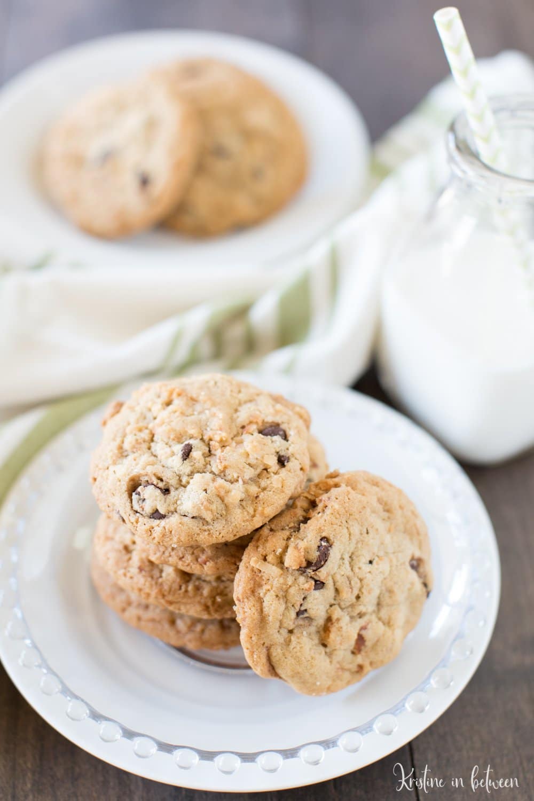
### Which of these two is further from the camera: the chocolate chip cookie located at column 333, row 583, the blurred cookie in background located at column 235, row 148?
The blurred cookie in background.

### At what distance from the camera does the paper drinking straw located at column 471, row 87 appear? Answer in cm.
Roughly 45 centimeters from the viewpoint.

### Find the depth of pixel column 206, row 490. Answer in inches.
It's 16 inches away.

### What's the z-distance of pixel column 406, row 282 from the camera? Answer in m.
0.56 meters, roughly.

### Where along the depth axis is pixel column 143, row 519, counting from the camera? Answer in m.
Somewhere near 0.41 meters.

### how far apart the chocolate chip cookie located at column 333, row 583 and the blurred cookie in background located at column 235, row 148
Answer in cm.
Approximately 31 centimeters.

